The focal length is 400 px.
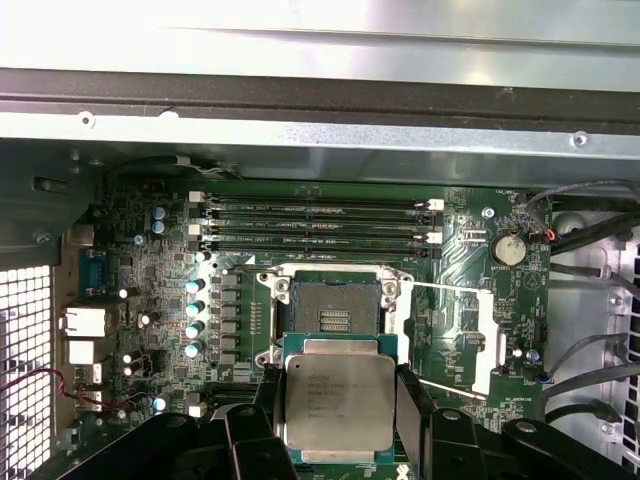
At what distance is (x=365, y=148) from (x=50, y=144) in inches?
5.50

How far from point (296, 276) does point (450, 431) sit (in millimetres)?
172

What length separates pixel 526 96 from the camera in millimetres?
108

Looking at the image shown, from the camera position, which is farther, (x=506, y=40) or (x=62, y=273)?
(x=506, y=40)

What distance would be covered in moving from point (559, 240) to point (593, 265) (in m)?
0.036

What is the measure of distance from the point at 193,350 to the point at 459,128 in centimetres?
21.6

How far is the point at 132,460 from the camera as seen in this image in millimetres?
86

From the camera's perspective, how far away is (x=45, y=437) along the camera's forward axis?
0.733 feet

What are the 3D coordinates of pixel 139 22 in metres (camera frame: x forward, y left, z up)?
(0.281, 0.128, 0.162)

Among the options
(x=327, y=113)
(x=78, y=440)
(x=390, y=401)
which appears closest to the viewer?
(x=327, y=113)

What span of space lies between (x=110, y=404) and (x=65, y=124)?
0.212 meters

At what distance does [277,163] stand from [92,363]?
16.4cm

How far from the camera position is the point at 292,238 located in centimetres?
26.1

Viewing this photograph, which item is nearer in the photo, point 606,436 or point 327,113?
point 327,113

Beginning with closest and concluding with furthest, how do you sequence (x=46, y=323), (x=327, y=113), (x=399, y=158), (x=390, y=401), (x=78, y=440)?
(x=327, y=113) < (x=390, y=401) < (x=399, y=158) < (x=46, y=323) < (x=78, y=440)

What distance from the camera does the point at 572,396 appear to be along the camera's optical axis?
0.283m

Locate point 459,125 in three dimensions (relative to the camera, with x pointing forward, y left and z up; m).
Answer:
(0.110, -0.040, 0.034)

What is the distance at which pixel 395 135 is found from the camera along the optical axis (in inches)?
4.34

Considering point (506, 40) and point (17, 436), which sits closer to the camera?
point (17, 436)

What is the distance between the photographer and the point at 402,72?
28.8cm

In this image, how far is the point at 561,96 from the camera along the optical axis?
10.8cm

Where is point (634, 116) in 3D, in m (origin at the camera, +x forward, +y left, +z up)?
(0.110, -0.088, 0.037)

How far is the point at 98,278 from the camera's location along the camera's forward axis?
0.832ft
